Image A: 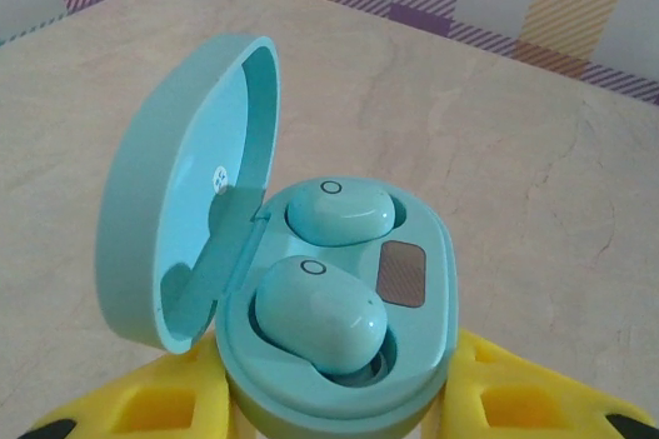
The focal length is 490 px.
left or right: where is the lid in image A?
left
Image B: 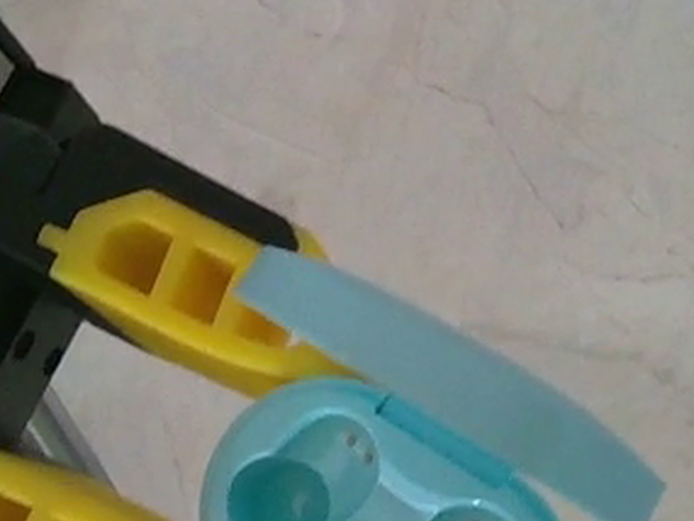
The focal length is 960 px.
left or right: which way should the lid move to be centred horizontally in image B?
left
